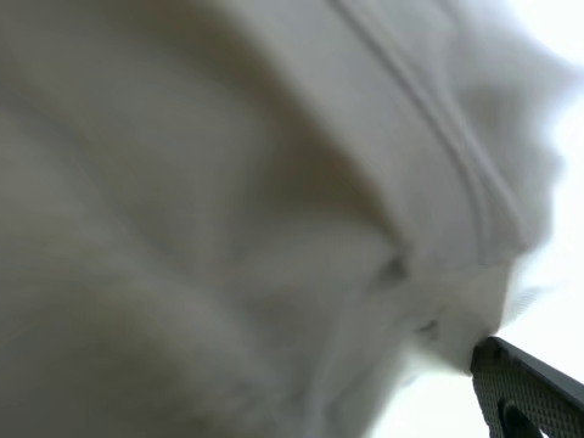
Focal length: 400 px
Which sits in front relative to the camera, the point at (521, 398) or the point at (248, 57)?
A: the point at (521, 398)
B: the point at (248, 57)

A

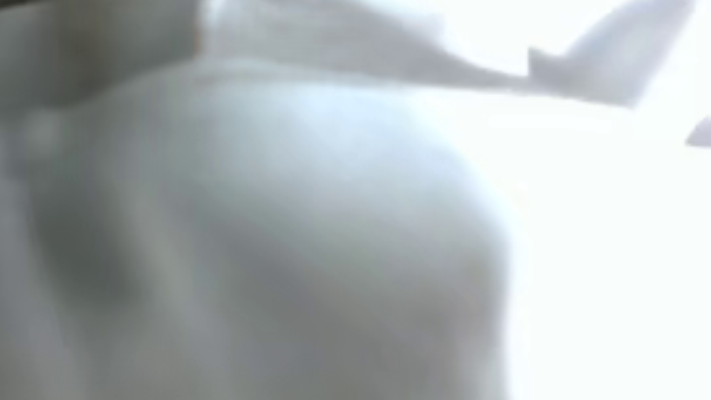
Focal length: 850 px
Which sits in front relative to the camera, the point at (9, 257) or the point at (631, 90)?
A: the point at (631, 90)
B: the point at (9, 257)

B

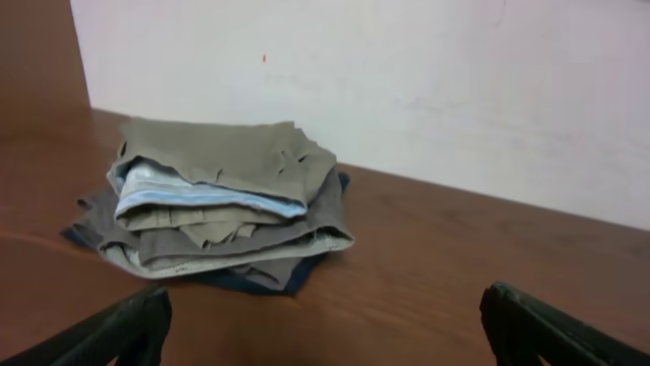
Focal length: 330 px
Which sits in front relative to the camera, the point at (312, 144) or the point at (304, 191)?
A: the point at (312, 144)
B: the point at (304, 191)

B

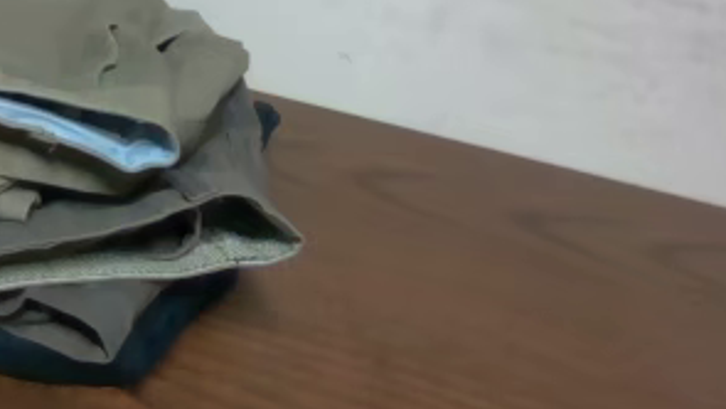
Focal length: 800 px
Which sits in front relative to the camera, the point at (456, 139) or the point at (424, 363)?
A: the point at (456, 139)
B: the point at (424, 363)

B

